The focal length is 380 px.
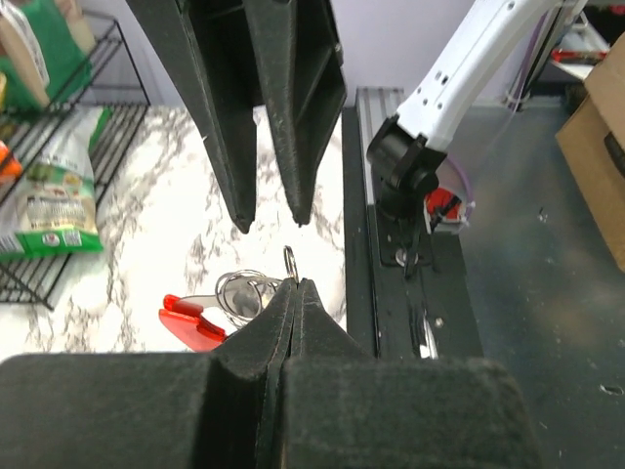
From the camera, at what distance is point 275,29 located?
0.433 feet

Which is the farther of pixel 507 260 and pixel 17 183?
pixel 507 260

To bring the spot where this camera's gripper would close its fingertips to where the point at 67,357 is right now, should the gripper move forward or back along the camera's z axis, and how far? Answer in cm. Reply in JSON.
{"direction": "back", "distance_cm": 11.5}

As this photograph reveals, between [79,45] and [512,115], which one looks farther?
[512,115]

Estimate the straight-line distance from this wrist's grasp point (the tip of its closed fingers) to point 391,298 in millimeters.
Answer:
364

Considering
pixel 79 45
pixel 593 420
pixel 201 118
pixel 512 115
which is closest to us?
pixel 201 118

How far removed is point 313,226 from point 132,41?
1.529 ft

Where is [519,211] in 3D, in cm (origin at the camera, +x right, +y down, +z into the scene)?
(30.9, -4.2, 57.7)

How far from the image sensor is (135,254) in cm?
52.8

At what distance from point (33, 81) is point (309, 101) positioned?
0.481m

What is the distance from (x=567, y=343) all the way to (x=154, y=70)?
789mm

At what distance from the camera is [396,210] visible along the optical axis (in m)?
0.539

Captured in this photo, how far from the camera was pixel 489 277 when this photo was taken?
1.674 ft

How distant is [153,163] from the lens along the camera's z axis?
0.634m

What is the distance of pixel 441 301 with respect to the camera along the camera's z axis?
0.488 metres

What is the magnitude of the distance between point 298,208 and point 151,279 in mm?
422

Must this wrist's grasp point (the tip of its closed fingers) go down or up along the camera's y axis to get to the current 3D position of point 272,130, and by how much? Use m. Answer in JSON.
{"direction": "up", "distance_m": 0.059}

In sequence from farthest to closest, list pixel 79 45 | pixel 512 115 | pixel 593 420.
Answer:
pixel 512 115 > pixel 79 45 > pixel 593 420

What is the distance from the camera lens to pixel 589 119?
0.570 meters

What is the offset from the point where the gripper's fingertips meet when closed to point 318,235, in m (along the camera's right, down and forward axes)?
(0.012, -0.023, 0.400)

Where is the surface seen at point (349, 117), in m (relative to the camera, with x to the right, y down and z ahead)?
(0.063, -0.226, 0.713)

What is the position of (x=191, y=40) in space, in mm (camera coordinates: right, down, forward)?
(-45, -72, 138)

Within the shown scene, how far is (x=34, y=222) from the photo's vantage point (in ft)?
1.521

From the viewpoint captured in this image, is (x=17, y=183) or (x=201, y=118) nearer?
(x=201, y=118)

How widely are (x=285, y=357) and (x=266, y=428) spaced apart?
0.069 feet

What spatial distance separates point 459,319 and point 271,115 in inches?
16.21

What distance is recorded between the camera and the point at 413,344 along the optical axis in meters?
0.458
